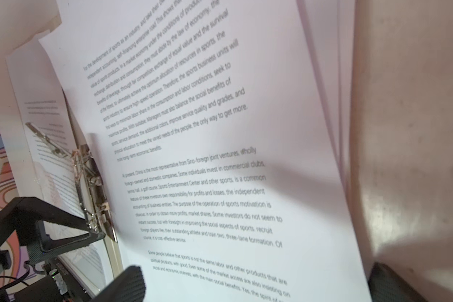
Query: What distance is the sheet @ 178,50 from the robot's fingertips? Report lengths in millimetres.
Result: 112 millimetres
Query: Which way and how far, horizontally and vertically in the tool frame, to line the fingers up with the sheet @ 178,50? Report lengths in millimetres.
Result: left 40 millimetres / up 68 millimetres
